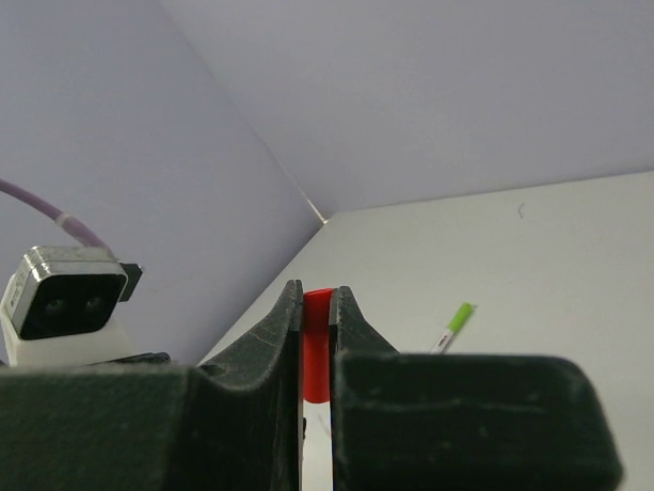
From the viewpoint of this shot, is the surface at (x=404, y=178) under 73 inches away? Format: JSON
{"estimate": true}
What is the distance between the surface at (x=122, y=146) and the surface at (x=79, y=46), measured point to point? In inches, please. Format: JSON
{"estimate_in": 7.0}
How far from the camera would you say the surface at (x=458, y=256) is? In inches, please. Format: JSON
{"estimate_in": 23.1}
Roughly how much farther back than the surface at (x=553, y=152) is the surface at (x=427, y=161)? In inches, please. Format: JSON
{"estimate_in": 5.7}
